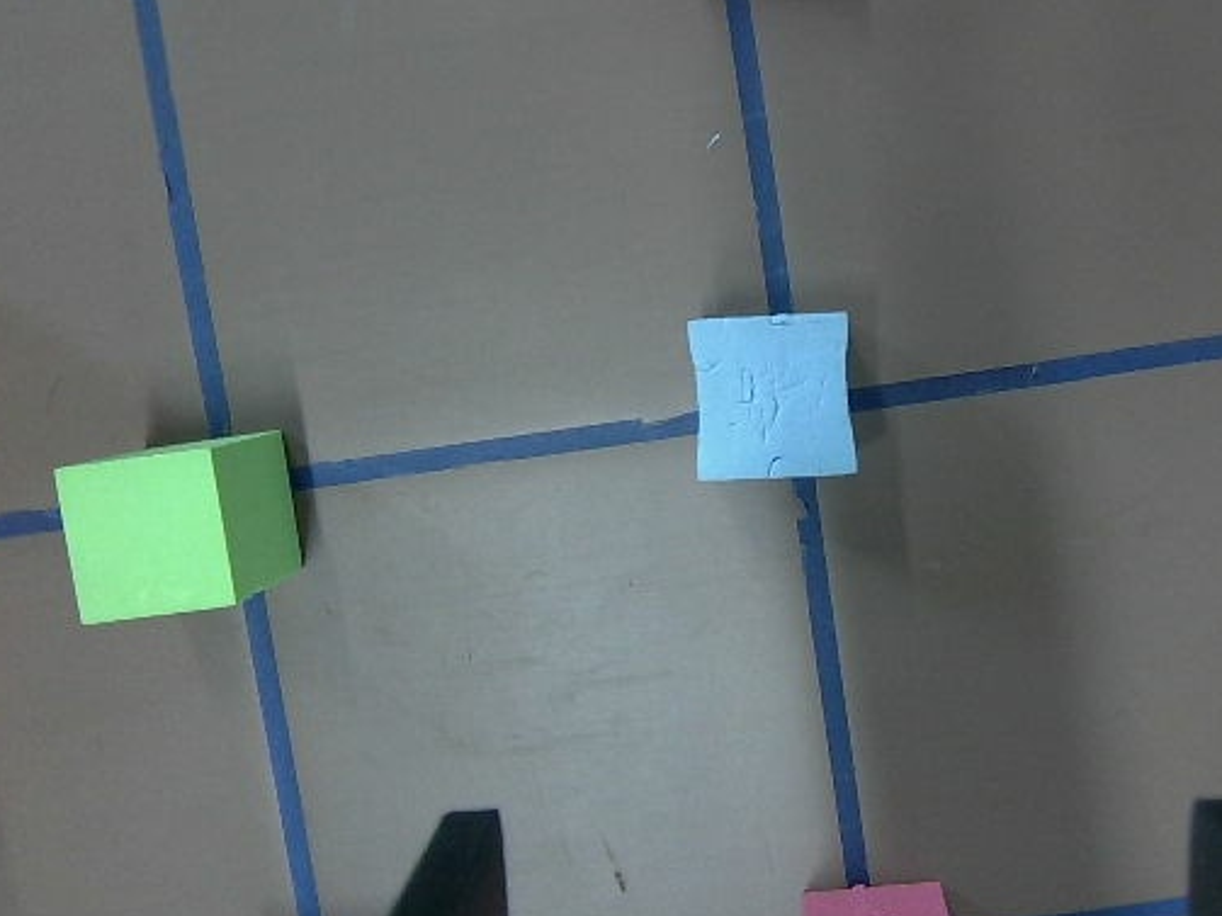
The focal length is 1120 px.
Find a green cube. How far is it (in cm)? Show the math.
Position in the image: (188, 528)
Opposite edges: (167, 449), (192, 610)
Span in pixels = sqrt((192 - 167)^2 + (610 - 449)^2) = 163 px
Actual span ≈ 6.2 cm
Depth = focal length * actual span / span in pixels = 1120 * 6.2 / 163 = 42.6 cm
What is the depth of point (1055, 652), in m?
0.479
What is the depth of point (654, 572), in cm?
48.1
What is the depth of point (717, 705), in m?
0.485
